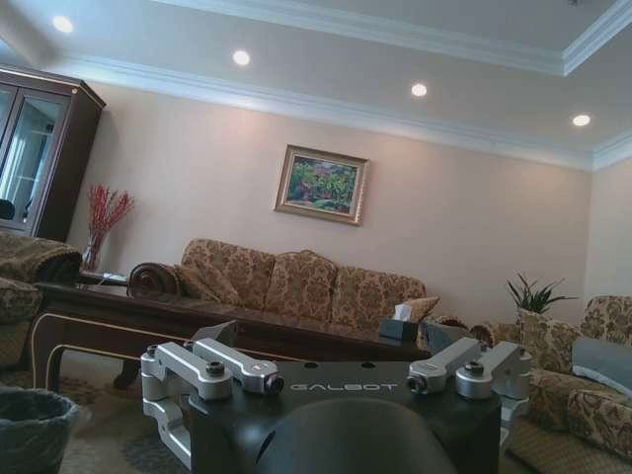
For this photo, is the bin @ (x=34, y=429) or pixel (x=240, y=137) closer to the camera? The bin @ (x=34, y=429).
How far does the camera sit from pixel (x=587, y=25)? 8.0 ft.
How far off is pixel (x=617, y=110) from whoever took this picture? 10.0 ft.
In this picture, how far from the camera is pixel (x=467, y=305)? 11.3 ft.
I'd like the distance from the camera to pixel (x=319, y=153). 11.8 ft.
